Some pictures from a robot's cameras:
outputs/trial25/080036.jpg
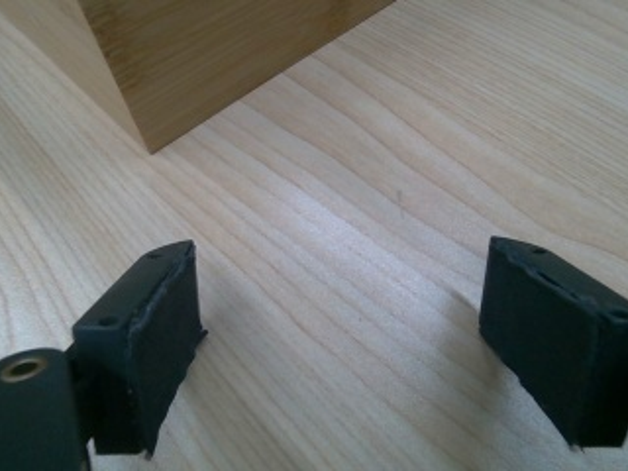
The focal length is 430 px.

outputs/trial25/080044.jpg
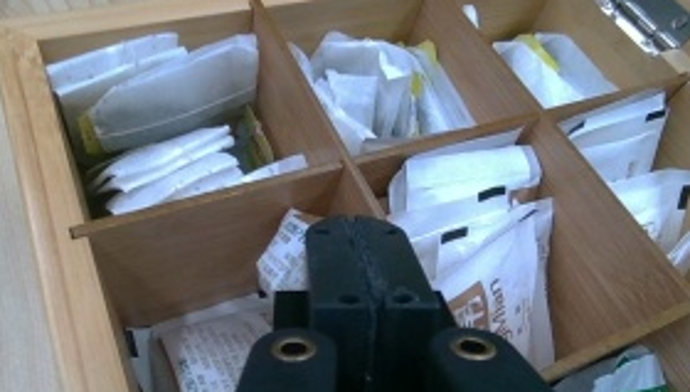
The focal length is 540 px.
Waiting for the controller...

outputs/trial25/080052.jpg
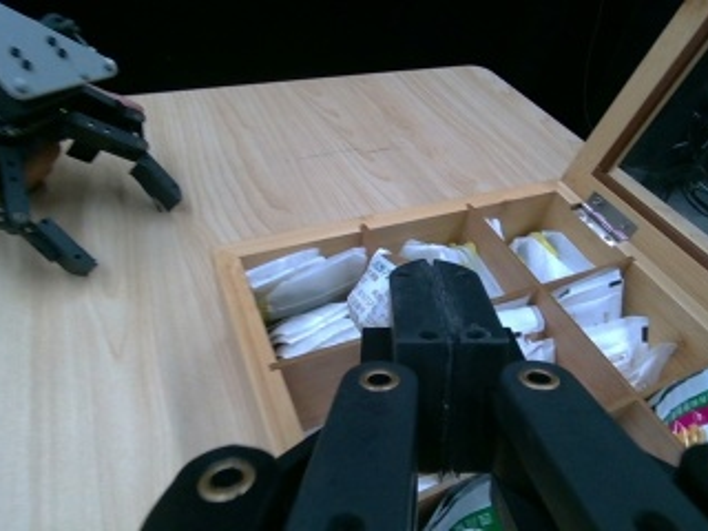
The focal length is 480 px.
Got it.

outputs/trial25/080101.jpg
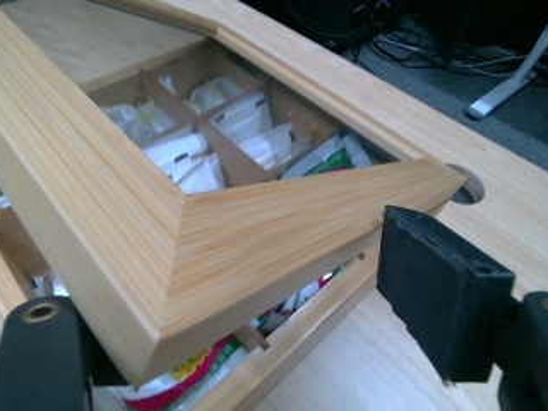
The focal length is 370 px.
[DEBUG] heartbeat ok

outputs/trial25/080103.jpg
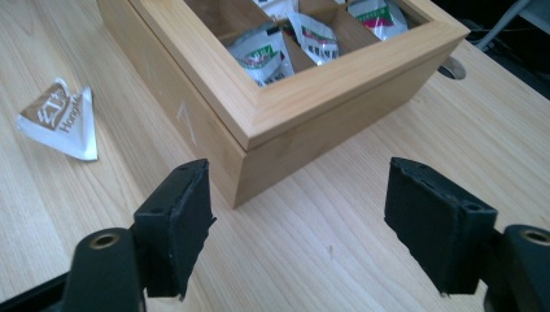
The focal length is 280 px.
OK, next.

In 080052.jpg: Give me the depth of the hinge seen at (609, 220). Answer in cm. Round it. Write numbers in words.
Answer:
twenty-nine centimetres
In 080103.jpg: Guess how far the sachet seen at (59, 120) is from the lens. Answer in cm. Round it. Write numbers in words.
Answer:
nineteen centimetres
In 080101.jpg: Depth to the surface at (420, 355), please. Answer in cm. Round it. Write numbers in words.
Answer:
twenty-five centimetres
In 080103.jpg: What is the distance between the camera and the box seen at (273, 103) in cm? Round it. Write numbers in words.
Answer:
fourteen centimetres
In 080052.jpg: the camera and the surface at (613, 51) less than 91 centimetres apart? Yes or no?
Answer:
no
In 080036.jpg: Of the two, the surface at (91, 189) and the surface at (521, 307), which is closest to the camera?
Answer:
the surface at (521, 307)
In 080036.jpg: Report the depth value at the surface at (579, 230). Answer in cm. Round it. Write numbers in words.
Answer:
twelve centimetres
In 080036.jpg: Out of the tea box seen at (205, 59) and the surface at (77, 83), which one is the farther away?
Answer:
the surface at (77, 83)
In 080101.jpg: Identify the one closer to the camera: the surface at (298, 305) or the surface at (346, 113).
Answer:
the surface at (298, 305)
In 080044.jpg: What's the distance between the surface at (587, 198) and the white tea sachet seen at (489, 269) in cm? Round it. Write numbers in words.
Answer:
four centimetres
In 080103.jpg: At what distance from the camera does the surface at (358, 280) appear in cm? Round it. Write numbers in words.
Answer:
twenty centimetres
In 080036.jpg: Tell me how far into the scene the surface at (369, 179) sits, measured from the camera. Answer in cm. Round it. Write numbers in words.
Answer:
thirteen centimetres
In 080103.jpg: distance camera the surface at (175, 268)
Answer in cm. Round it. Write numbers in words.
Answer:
seven centimetres
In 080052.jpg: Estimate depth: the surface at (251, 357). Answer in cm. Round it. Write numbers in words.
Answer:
twenty centimetres
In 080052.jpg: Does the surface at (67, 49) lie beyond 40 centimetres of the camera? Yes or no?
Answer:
no
